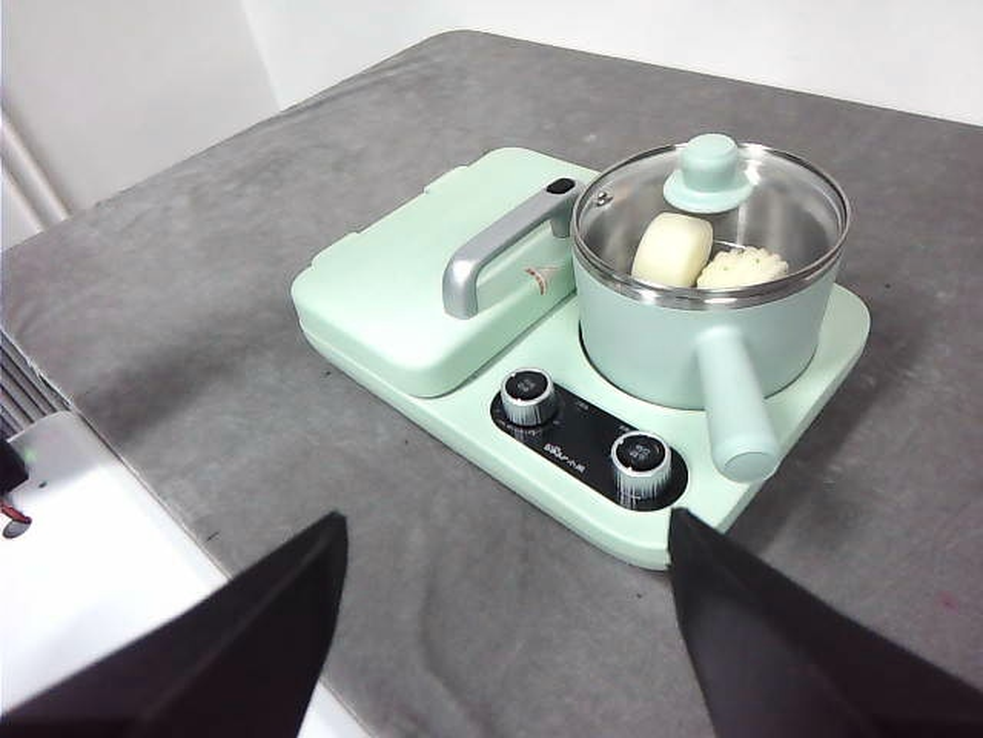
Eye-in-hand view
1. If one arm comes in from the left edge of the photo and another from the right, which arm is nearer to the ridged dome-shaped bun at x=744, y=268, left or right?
Right
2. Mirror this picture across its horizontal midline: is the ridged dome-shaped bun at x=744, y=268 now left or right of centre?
Right
